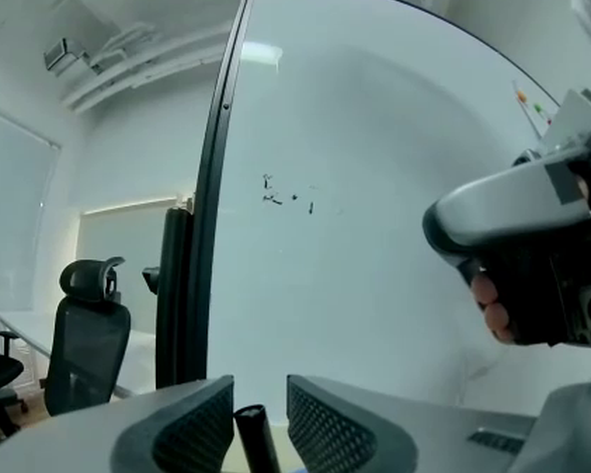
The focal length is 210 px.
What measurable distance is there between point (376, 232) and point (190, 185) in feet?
5.071

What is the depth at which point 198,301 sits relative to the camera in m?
0.144

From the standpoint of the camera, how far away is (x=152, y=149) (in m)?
1.492

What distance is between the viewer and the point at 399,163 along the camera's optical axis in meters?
0.197

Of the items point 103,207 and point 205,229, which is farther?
point 103,207

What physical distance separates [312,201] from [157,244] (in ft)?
5.172

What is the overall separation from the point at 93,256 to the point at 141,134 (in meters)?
1.186

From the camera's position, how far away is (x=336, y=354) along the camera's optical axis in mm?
148

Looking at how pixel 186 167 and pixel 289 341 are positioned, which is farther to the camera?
pixel 186 167

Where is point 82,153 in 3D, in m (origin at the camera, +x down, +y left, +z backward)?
(-0.959, 2.095, -1.483)

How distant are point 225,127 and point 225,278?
5.48 inches

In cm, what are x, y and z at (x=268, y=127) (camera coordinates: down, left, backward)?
(-10.2, 2.2, -18.9)

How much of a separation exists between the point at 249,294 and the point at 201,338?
0.170 ft

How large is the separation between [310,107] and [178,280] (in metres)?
0.200

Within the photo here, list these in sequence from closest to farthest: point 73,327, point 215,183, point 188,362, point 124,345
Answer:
point 188,362, point 215,183, point 124,345, point 73,327

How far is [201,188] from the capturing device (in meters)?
0.164

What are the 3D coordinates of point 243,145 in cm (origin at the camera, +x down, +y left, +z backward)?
(-8.2, 4.4, -18.1)

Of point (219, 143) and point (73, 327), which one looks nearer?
point (219, 143)

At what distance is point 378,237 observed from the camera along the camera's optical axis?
0.576ft

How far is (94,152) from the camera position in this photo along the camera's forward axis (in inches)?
60.15

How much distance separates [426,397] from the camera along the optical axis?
5.59 inches

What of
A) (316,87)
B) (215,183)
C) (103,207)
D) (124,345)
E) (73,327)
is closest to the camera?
(215,183)

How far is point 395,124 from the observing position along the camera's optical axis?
210 mm
